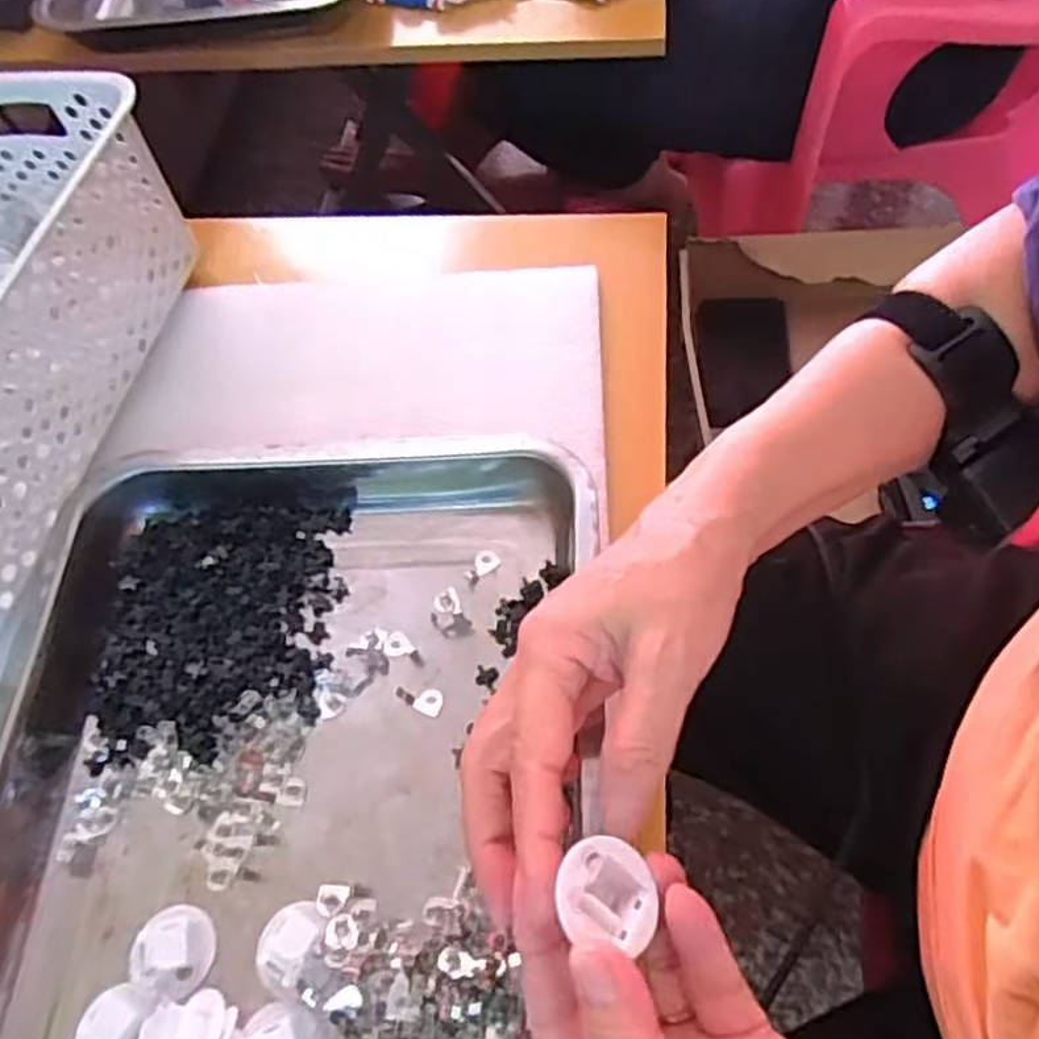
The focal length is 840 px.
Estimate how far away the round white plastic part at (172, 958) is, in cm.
35.7
